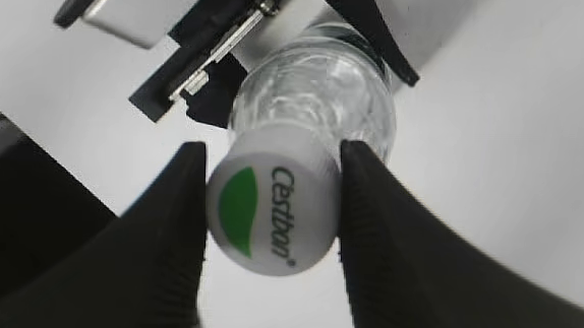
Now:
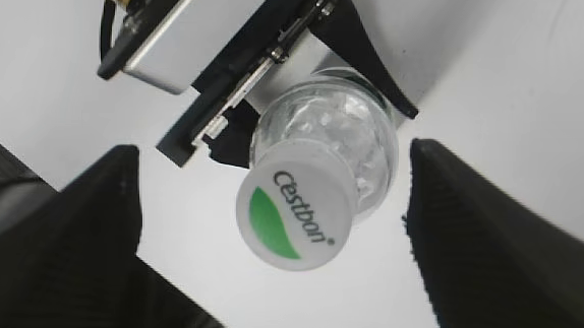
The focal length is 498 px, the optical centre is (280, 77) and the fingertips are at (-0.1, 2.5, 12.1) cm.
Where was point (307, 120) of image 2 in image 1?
[295, 91]
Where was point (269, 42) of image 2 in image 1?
out of view
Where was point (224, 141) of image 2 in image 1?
[203, 99]
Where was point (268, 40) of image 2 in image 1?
out of view
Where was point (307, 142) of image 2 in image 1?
[293, 125]
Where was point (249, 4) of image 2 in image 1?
out of view
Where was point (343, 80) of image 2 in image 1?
[338, 42]
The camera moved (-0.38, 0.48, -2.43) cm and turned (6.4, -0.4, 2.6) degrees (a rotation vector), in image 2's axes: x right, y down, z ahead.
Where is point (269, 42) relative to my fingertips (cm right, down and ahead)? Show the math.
Match in image 1: out of view, so can't triangulate
Depth ≈ 23.1 cm
Right of the camera = (x − centre x) × depth / focal length = (269 − 280) × 23.1 / 498 = -0.5 cm
Down from the camera = (y − centre y) × depth / focal length = (42 − 77) × 23.1 / 498 = -1.6 cm
From the fingertips = (right, down, depth) − fingertips = (-0.5, -1.6, 23.1) − (-0.1, 2.5, 12.1) = (-0.4, -4.1, 11.0) cm
Would the fingertips close on that exact spot? no
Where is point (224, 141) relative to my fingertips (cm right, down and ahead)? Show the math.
Match in image 1: (203, 99)
Lens distortion: small
Corrected for the turn = (203, 99) rotated by (-6.4, 0.4, -2.6) degrees = (208, 159)
Shift in y = 159 − 141 = 18 px
Pixels from centre = 159 − 77 = 82 px
Depth = (focal length × move down − pixels from centre × move ahead) / shift = (498 × 0.48 − 82 × (-2.43)) / 18 = (239.04 − (-199.26)) / 18 = 438.3 / 18 = 24.4 cm
Right of the camera = (x − centre x) × depth / focal length = (224 − 280) × 24.4 / 498 = -2.7 cm
Down from the camera = (y − centre y) × depth / focal length = (141 − 77) × 24.4 / 498 = 3.1 cm
From the fingertips = (right, down, depth) − fingertips = (-2.7, 3.1, 24.4) − (-0.1, 2.5, 12.1) = (-2.6, 0.6, 12.3) cm
Would the fingertips close on that exact spot? no
